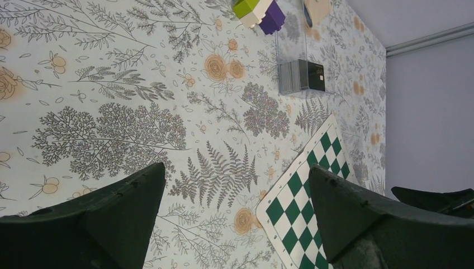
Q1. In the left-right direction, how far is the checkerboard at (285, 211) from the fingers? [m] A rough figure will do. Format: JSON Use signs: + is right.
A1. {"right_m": 0.09}

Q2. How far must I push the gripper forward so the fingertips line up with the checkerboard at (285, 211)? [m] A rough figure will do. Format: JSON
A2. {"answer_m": 0.10}

